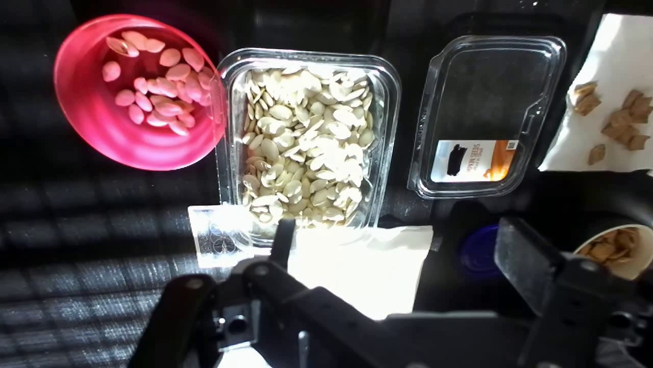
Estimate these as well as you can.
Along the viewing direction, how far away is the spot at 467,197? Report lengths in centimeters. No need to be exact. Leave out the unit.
43
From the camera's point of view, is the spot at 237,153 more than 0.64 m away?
no
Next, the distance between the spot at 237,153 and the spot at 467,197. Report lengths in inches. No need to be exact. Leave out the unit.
10
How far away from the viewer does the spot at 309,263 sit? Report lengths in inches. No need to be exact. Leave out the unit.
18
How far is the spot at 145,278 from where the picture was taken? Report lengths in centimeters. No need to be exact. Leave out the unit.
44
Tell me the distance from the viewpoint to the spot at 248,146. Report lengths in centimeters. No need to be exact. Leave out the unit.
34
